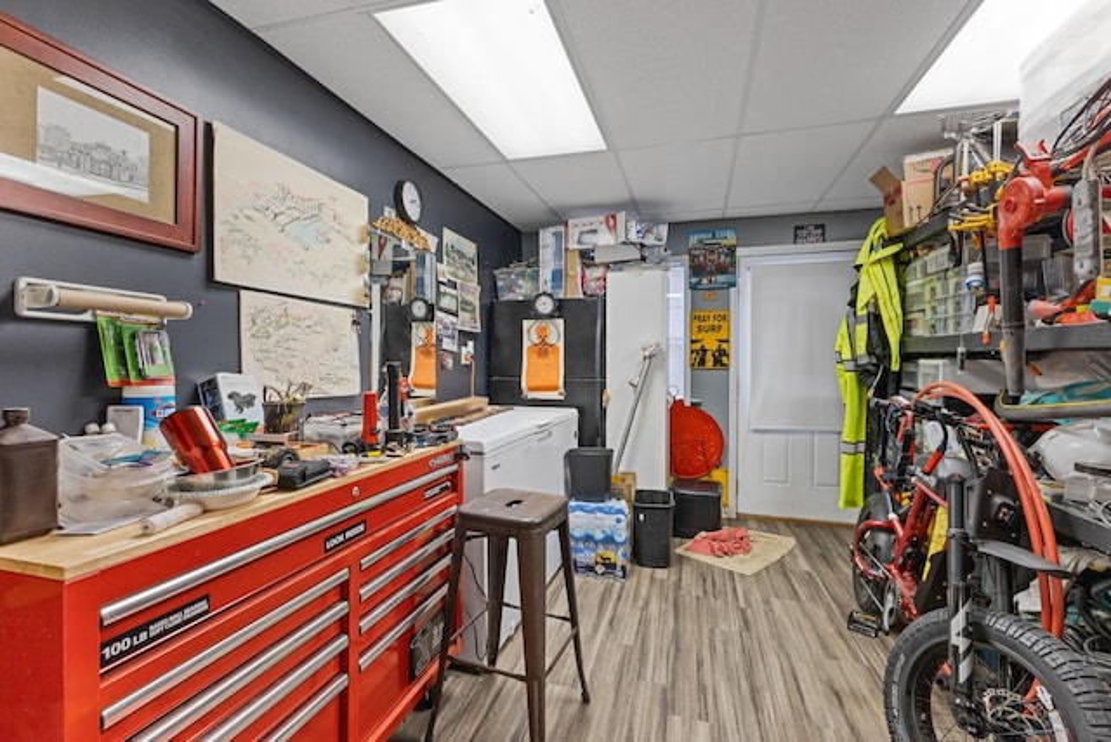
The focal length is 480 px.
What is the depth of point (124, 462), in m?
0.918
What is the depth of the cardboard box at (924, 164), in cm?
254.5
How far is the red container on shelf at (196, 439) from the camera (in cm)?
102.2
